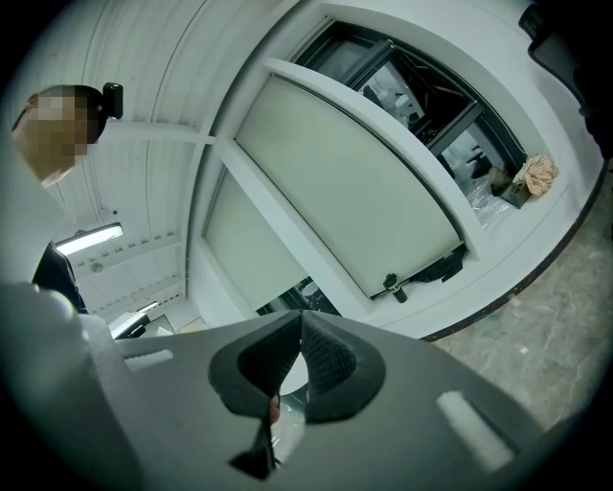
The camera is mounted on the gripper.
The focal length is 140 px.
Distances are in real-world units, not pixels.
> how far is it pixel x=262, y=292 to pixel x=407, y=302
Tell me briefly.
I get 58.7 inches.
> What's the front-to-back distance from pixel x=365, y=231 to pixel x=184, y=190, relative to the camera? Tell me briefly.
Depth difference is 23.4 inches.
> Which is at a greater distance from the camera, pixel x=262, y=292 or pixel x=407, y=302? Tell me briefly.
That would be pixel x=262, y=292.
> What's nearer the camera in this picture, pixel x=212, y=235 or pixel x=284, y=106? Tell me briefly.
Pixel x=284, y=106 is closest.
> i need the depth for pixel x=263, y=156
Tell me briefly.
That's 42.2 inches.
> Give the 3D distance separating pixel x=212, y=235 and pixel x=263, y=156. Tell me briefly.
Somewhere around 58.8 inches.
